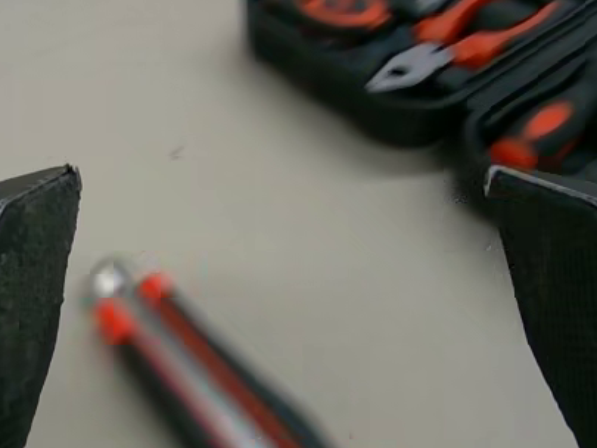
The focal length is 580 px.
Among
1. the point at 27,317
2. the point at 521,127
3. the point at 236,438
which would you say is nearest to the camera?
the point at 27,317

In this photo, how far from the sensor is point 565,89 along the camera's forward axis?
28.2cm

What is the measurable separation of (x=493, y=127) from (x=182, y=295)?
15.2cm

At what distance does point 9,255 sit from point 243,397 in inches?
5.07

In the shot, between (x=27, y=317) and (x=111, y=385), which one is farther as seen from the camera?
(x=111, y=385)

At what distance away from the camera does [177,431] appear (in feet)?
0.58

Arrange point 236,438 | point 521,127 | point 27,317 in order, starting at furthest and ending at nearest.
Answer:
point 521,127 > point 236,438 > point 27,317

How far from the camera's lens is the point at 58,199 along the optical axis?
0.08 metres

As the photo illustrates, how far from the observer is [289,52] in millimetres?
303

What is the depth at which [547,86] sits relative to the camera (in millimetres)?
278

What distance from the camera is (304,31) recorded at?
0.31 m

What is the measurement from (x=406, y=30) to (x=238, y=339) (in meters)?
0.20

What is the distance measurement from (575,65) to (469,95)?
0.214 ft

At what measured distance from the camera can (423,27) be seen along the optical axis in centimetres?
30.8

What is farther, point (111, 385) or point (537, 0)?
point (537, 0)

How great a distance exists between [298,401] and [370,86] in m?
0.15

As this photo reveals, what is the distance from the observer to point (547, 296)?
0.276ft

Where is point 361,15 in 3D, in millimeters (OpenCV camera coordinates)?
(33, -110, 307)

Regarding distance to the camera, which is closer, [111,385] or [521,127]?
[111,385]

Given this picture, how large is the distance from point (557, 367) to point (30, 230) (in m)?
0.07

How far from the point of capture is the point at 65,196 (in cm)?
8.8

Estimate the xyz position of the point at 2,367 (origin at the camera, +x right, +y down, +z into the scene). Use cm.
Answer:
(-3.4, 1.7, 6.4)

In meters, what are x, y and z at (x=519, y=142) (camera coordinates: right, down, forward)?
(0.092, -0.034, 0.250)
